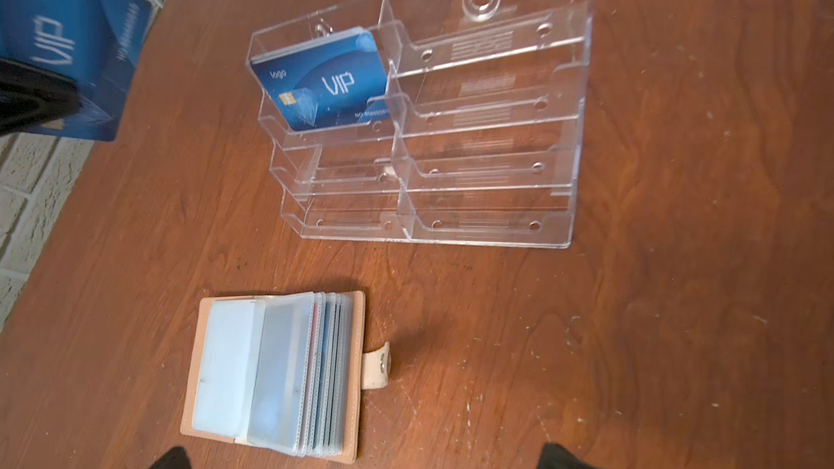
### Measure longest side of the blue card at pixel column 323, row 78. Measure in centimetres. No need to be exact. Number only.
8

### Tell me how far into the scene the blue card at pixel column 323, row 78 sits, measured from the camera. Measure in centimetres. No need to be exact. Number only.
22

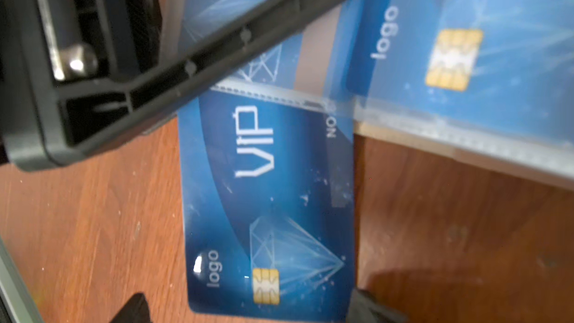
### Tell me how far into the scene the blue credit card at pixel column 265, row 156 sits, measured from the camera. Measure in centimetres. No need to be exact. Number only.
10

